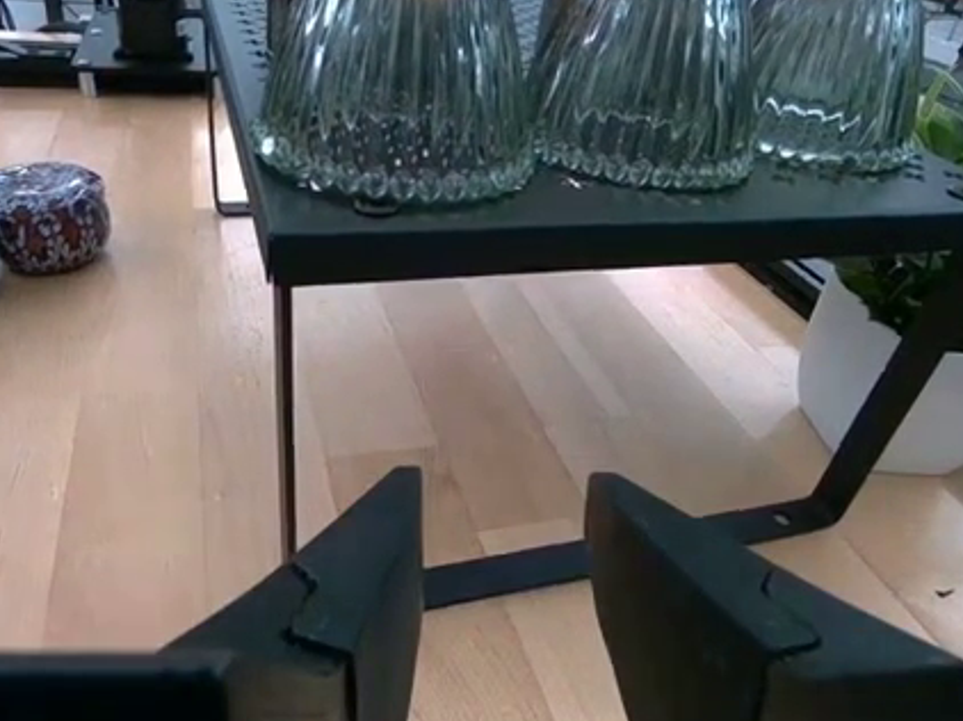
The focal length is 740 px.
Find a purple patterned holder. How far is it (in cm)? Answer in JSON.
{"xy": [39, 199], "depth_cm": 35.3}
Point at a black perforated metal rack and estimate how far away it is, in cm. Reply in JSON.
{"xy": [571, 224], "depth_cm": 16.2}
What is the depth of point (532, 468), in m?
0.30
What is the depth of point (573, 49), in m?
0.18
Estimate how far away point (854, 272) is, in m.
0.29
